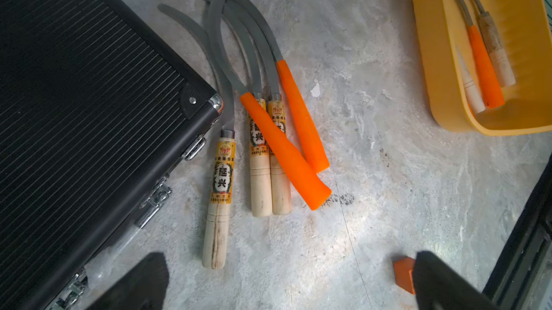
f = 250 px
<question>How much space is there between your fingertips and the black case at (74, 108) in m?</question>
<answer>About 0.216 metres from the black case.</answer>
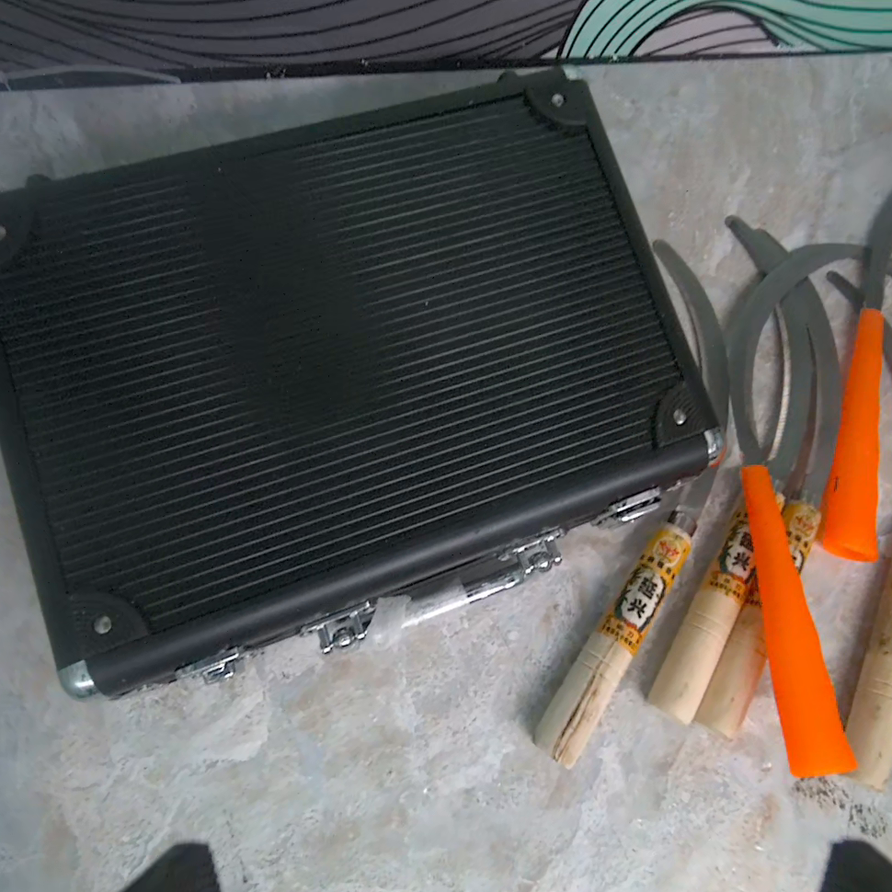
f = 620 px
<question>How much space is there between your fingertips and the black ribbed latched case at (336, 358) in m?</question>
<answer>About 0.224 metres from the black ribbed latched case.</answer>
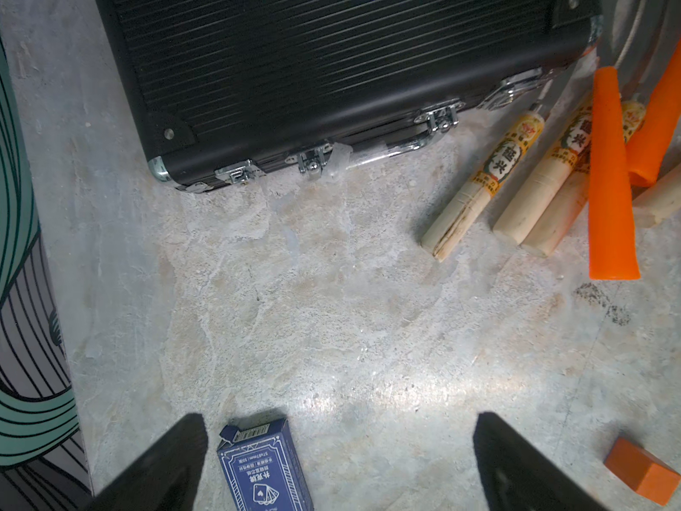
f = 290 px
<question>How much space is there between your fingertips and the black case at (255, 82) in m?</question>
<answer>About 0.181 metres from the black case.</answer>
